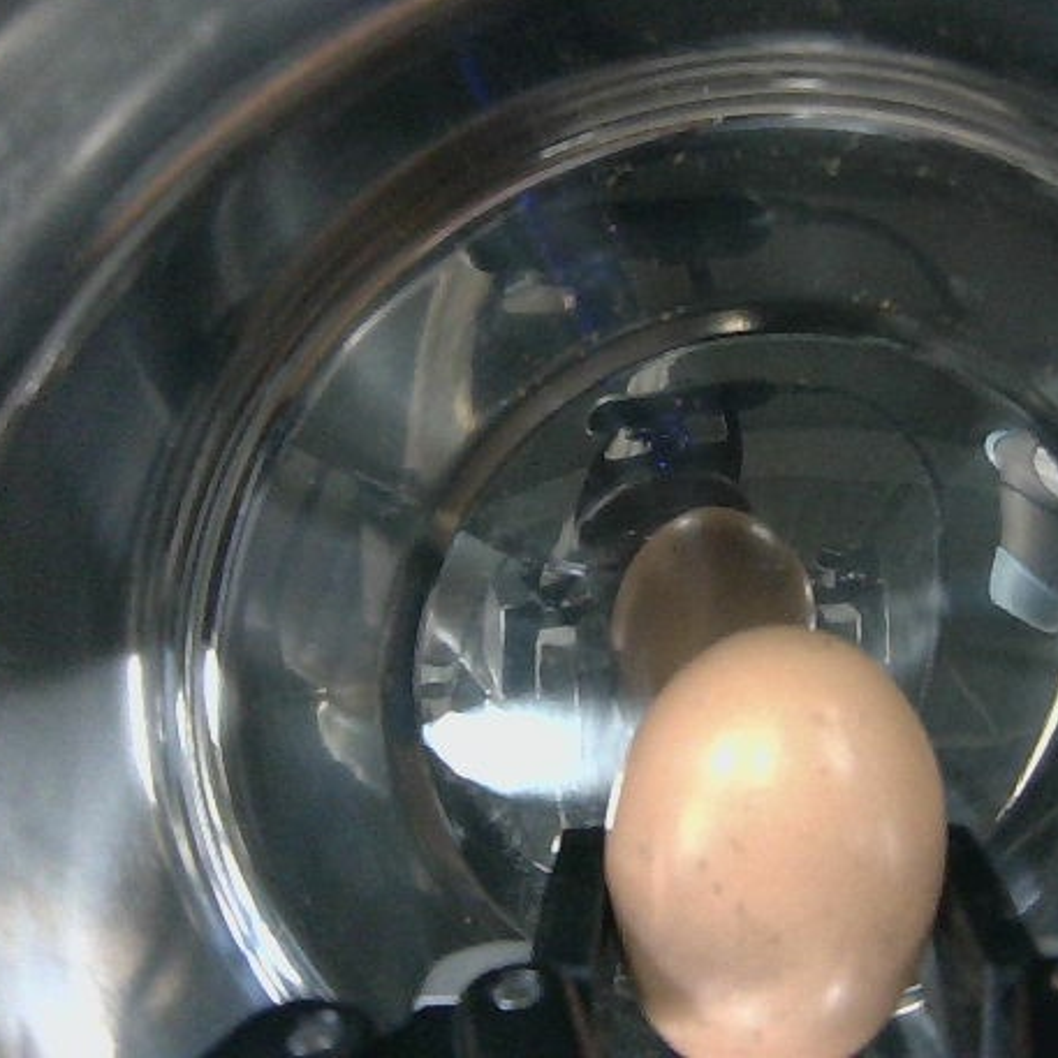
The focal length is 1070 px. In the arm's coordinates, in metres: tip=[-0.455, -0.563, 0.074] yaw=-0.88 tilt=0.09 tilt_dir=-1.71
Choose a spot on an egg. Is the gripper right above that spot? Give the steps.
Egg: pixel (779, 813)
Spot straight below the gripper: (762, 890)
Error right in the image ≈ -0.003 m
Error up in the image ≈ 0.027 m
Image right, in the arm's axes = (cos(yaw), sin(yaw)) = (cos(-0.88), sin(-0.88)) = (0.637, -0.771)
Image up, in the arm's axes = (-sin(yaw), cos(yaw)) = (0.771, 0.637)
Move = error right · image right + error up · image up = -0.003 · (0.637, -0.771) + 0.027 · (0.771, 0.637) = (0.019, 0.020) m
Goal = tip + move = (-0.455, -0.563) + (0.019, 0.020) = (-0.436, -0.543) m
Distance to move = √(0.019² + 0.020²) = 0.028 m
Lined up (within 0.02 m)? 0.028 ≥ 0.02, so no
